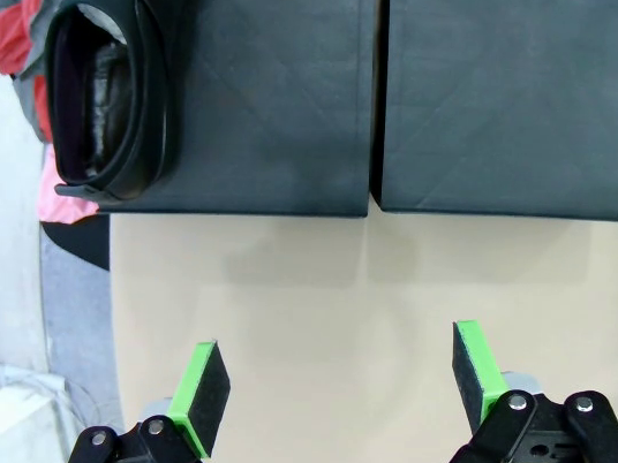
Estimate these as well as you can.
larger camera distance the spot at (247, 357) or the spot at (406, 57): spot at (247, 357)
lens-to-spot at (43, 266) distance (centimetres): 134
the spot at (43, 266) to the spot at (247, 357) dist (centimetres): 135
range to the spot at (4, 130) (centimetres): 136
est. distance the spot at (361, 78) to the spot at (16, 160) (centimetres): 162
